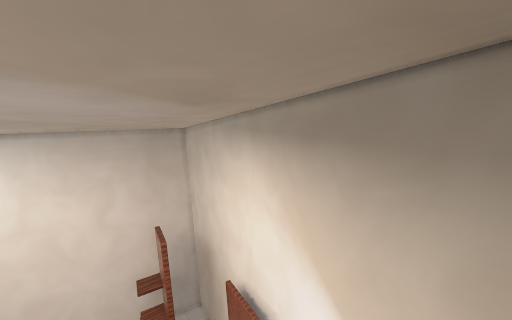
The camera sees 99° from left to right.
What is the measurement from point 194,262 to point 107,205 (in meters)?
1.313

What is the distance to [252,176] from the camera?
4.501ft

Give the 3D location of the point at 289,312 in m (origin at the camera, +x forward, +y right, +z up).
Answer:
(1.184, 0.182, -0.827)

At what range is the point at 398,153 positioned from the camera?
62.2cm

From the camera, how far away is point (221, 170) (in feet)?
5.961

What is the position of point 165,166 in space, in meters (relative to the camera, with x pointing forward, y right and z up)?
(2.682, -1.111, -0.080)

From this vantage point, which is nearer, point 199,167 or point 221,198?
point 221,198

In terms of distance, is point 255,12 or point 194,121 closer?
point 255,12

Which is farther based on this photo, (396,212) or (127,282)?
(127,282)

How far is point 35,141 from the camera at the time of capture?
6.803ft

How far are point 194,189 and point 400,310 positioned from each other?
2.319 meters

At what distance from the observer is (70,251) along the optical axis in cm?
226.1

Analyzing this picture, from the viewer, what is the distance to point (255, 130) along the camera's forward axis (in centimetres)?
128.0

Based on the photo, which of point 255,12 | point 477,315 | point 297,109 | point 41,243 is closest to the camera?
point 255,12

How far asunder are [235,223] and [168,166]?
1.431m

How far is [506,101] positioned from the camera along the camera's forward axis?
1.436 feet

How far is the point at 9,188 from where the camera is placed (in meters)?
2.005

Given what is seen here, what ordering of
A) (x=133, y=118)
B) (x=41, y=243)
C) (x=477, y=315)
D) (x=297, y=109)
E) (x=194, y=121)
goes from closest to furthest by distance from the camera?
(x=477, y=315)
(x=297, y=109)
(x=133, y=118)
(x=194, y=121)
(x=41, y=243)

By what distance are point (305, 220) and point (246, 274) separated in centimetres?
89.6

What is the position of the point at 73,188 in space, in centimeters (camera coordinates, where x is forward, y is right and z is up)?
(224.1, -187.2, -29.2)

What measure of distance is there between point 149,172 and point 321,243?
2284mm

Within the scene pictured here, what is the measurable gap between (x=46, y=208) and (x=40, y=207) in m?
0.045

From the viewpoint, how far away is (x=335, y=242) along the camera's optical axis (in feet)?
2.806
